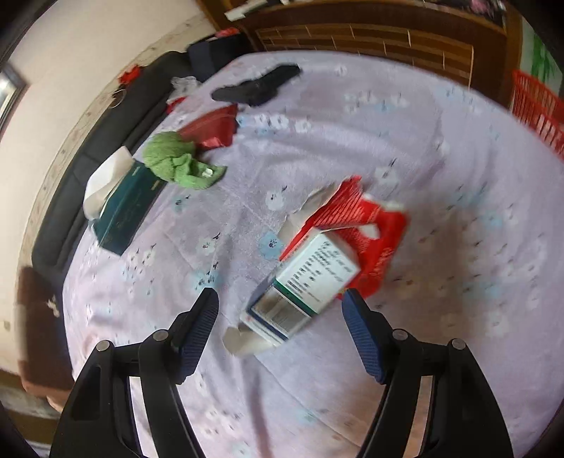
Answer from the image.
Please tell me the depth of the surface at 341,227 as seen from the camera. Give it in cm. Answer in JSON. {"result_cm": 14.3}
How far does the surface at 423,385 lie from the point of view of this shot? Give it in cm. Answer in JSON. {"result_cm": 10.2}
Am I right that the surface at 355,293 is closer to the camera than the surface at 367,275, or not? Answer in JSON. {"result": true}
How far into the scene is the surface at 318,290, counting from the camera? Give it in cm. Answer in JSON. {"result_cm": 12.5}
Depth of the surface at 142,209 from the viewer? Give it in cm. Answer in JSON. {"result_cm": 27.6}
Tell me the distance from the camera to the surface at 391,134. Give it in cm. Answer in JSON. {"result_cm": 18.9}
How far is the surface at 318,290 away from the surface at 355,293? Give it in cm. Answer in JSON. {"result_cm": 3.0}
